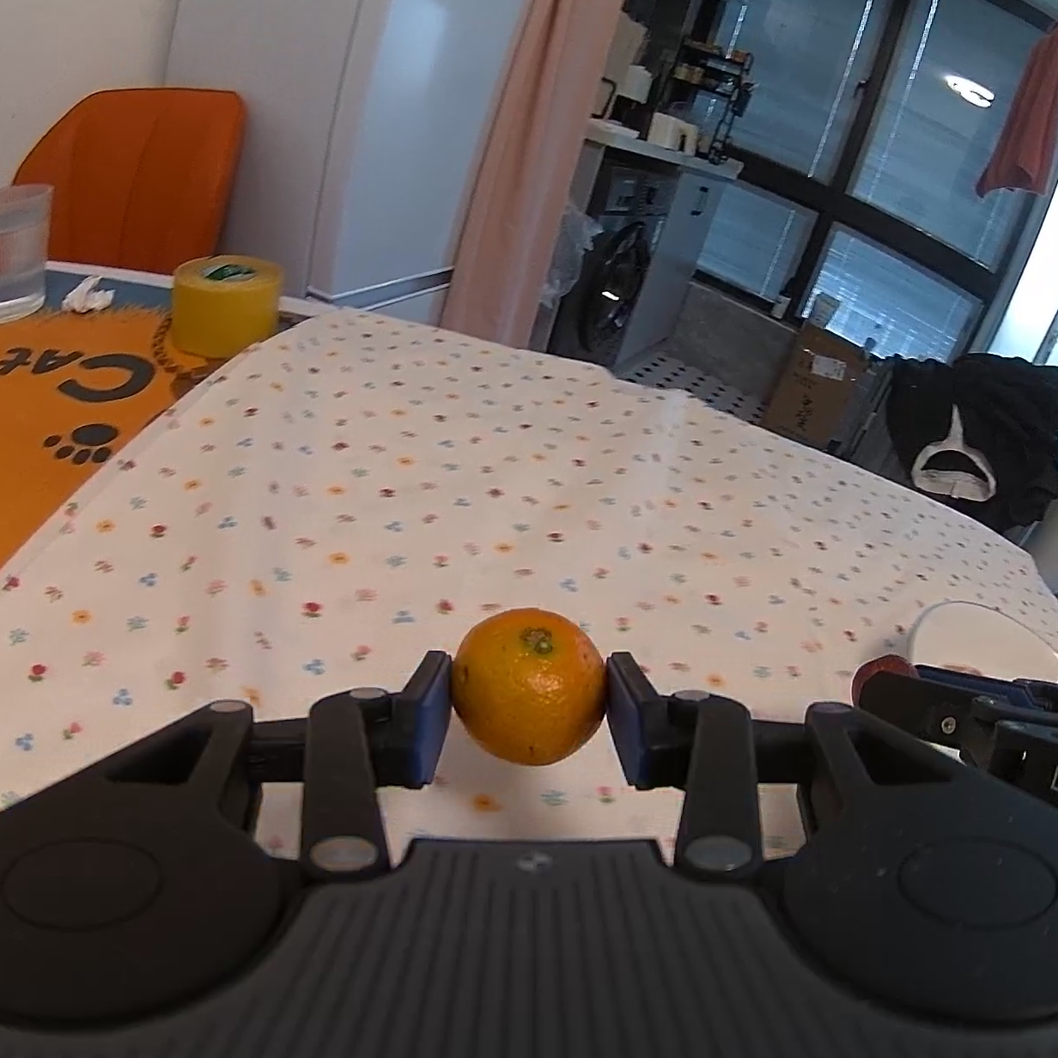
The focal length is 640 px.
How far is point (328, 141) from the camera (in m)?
0.76
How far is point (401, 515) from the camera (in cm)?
30.4
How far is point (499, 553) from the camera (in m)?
0.30
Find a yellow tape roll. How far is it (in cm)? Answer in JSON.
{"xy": [228, 306], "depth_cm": 37.1}
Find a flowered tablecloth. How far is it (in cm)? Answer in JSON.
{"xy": [453, 492], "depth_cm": 33.1}
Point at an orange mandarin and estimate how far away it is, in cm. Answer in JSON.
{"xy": [528, 685], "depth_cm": 13.4}
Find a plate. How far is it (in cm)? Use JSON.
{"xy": [986, 642], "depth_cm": 30.7}
